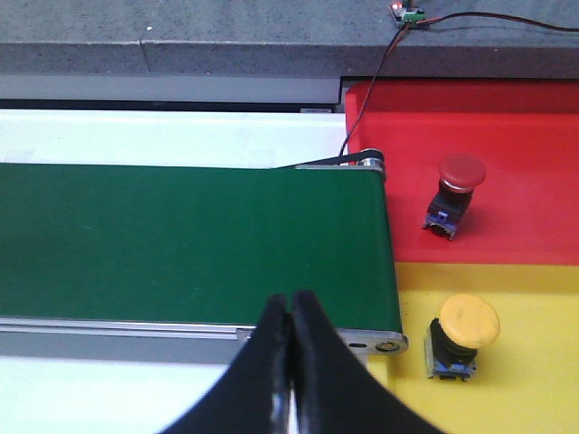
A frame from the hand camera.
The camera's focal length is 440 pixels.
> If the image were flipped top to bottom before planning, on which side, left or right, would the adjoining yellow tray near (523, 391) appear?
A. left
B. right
B
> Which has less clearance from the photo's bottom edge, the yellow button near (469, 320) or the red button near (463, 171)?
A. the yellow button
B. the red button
A
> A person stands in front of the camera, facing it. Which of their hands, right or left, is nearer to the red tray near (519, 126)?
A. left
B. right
A
